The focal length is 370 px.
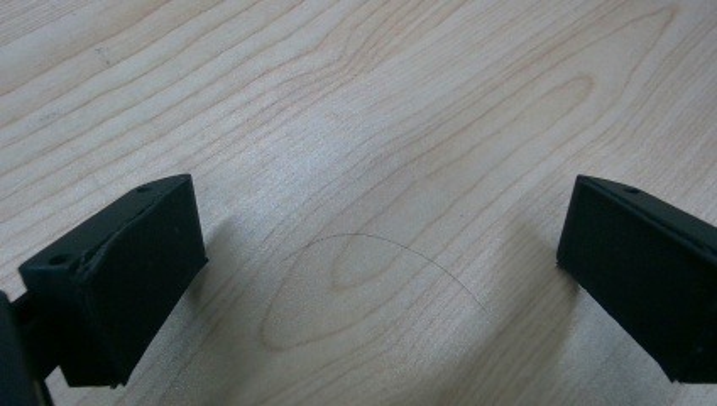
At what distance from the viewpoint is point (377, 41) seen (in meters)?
0.122

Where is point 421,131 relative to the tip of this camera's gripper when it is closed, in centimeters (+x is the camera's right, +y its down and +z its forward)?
(1.4, -1.7, 0.3)

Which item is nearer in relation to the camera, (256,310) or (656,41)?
(256,310)

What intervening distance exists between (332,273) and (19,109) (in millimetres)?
105

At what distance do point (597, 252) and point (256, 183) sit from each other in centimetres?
8.5

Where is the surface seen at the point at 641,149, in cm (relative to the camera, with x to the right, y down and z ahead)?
(8.6, -1.6, 11.0)

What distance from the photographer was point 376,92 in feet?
0.378

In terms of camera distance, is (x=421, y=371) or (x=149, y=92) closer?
(x=421, y=371)

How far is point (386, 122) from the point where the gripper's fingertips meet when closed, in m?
0.021

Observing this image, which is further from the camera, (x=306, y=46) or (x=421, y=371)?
(x=306, y=46)

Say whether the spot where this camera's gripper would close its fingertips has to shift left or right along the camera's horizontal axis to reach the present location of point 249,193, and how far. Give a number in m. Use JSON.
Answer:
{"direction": "left", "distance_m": 0.035}

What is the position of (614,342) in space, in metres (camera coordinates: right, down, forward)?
(0.063, 0.034, 0.089)

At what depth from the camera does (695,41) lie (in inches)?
5.03

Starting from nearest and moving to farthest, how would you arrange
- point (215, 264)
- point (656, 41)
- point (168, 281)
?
1. point (168, 281)
2. point (215, 264)
3. point (656, 41)

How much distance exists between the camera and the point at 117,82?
0.112m

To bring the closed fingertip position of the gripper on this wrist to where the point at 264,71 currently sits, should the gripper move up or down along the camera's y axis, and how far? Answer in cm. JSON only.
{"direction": "up", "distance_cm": 3.7}

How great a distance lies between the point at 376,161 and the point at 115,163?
7.4 cm

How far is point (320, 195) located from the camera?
0.335ft

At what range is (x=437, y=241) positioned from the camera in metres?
0.098

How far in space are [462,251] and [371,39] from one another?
0.075 metres

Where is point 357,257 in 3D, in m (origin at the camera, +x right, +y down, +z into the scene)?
(0.000, 0.014, 0.096)

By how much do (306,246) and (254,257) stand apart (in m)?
0.014

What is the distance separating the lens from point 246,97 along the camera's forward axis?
0.112m

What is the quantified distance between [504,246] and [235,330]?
0.237 ft

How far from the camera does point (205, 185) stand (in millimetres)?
102

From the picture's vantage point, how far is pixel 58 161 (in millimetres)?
102

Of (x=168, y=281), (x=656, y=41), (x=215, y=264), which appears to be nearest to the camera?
(x=168, y=281)
